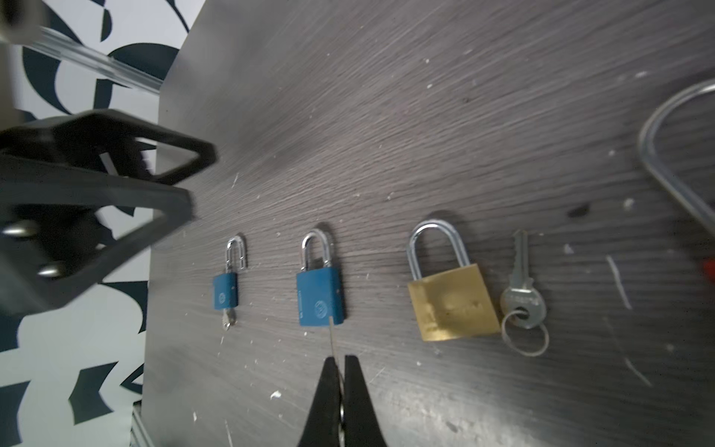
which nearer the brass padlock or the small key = brass padlock
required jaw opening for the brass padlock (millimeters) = 34
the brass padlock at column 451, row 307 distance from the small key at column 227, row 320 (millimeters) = 239
